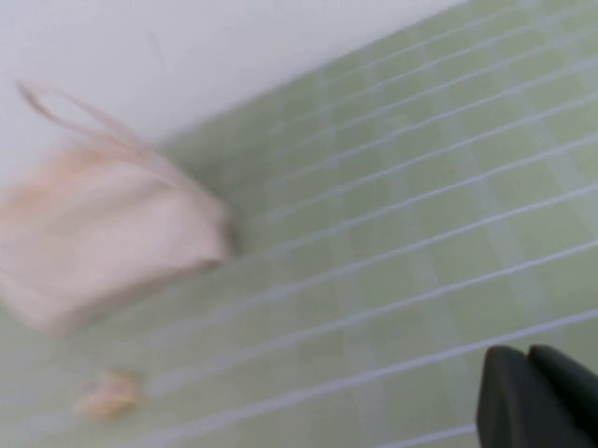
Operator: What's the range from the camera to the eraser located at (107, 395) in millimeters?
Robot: 400 mm
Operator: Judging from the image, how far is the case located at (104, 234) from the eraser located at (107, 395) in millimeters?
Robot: 113 mm
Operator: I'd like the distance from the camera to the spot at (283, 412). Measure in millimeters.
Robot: 320 mm
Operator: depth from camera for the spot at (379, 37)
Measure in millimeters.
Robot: 551 mm
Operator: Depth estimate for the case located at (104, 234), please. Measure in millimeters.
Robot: 390 mm
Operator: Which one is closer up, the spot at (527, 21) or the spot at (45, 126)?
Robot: the spot at (527, 21)
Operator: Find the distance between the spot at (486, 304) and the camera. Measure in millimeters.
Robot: 301 mm
